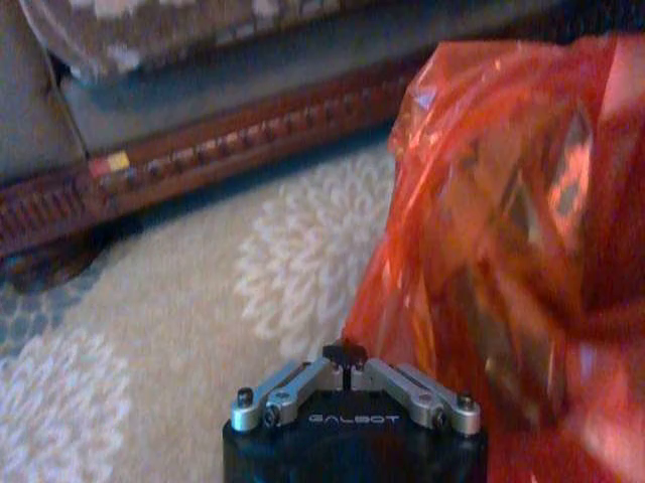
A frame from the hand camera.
What is the depth value of the surface at (373, 157), in cm? Answer: 73.6 centimetres
What is the depth value of the surface at (307, 234), in cm? Answer: 59.7 centimetres
What is the depth value of the surface at (130, 396), in cm? Answer: 43.5 centimetres
What is the depth value of the surface at (27, 439), in cm? Answer: 41.2 centimetres
What is the depth value of the surface at (233, 210), in cm? Answer: 67.2 centimetres
What is the depth value of the surface at (338, 271), in cm? Answer: 53.4 centimetres
What is the depth value of the surface at (135, 36), in cm? Answer: 41.3 centimetres
distance the surface at (233, 210) and the surface at (307, 234)
I need it in cm. Answer: 17.9 centimetres
